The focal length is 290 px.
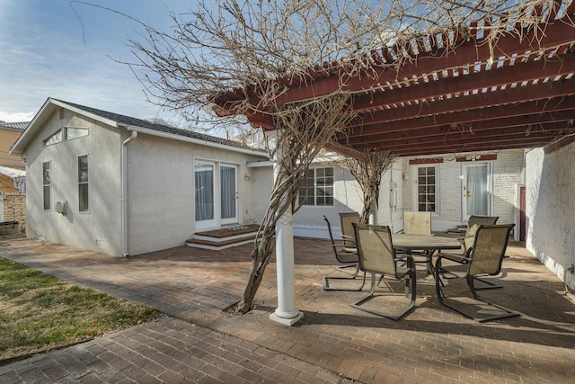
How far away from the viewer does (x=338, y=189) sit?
31.4ft

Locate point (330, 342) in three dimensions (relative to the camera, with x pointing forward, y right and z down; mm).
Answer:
(2963, 432, 1517)

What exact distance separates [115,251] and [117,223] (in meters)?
0.69

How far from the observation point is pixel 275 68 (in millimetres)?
2945

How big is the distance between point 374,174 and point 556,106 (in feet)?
13.4

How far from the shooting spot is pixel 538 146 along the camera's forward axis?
21.0ft

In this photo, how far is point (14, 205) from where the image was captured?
12555mm

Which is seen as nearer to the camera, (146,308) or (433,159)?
(146,308)

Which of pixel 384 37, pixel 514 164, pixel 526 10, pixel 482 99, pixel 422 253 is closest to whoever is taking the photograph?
pixel 526 10

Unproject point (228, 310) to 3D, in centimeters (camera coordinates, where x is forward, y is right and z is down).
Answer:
(377, -76, 153)

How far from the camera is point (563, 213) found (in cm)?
513

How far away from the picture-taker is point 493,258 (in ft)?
12.8

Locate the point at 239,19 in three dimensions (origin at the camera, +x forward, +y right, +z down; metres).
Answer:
(2.56, -0.42, -1.51)

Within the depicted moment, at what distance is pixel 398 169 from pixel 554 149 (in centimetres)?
571

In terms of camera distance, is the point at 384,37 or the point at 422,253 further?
the point at 422,253

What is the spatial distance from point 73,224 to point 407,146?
9.36m

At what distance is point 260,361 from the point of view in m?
2.65

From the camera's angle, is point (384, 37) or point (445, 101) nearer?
point (384, 37)

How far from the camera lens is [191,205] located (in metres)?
8.67

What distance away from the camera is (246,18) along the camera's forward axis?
8.78 feet

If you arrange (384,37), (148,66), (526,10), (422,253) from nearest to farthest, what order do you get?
(526,10), (384,37), (148,66), (422,253)

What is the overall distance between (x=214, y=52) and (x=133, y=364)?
9.83 ft

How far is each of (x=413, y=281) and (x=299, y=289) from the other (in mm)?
1680
